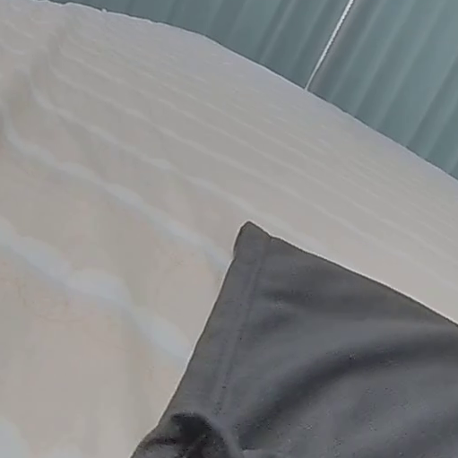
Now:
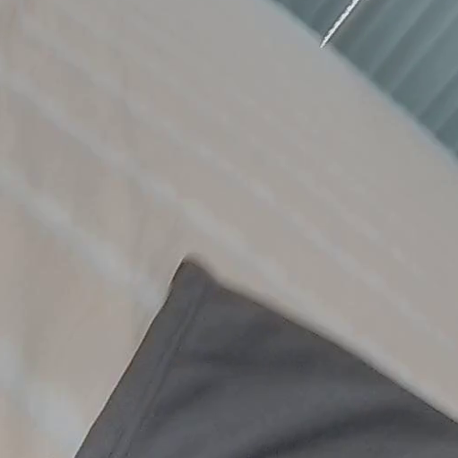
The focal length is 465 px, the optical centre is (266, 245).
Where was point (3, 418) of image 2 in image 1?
[120, 333]
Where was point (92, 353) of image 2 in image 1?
[184, 291]
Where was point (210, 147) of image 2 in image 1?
[236, 159]
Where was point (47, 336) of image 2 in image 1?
[144, 278]
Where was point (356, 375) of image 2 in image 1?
[411, 314]
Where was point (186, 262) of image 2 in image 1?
[246, 226]
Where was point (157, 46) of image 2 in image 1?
[169, 90]
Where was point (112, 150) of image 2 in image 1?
[158, 158]
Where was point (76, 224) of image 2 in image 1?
[145, 205]
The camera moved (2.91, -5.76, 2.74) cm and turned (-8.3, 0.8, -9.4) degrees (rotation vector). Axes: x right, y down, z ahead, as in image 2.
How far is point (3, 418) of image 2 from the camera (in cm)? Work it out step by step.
Match in image 1: (120, 333)
Lens distortion: too large to triangulate
Depth by eye: about 13.5 cm
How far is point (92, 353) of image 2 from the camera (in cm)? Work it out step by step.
Match in image 1: (184, 291)
Lens distortion: too large to triangulate
Depth by eye: about 17.3 cm
